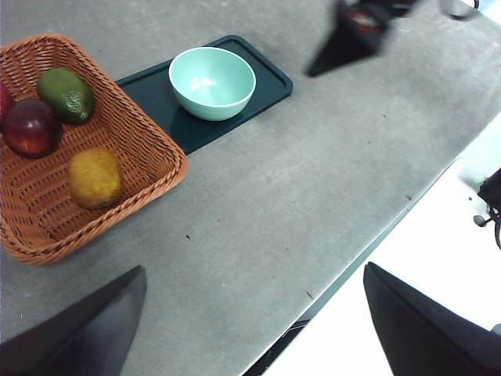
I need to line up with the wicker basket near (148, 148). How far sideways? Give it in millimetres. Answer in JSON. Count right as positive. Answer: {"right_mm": -132}
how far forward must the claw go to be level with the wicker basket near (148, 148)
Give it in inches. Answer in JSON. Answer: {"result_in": 12.5}
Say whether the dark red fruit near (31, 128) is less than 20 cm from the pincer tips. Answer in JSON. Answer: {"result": false}
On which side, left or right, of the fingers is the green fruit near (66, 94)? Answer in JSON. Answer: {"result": "left"}
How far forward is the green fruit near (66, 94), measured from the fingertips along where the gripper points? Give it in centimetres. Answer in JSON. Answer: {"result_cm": 33.8}
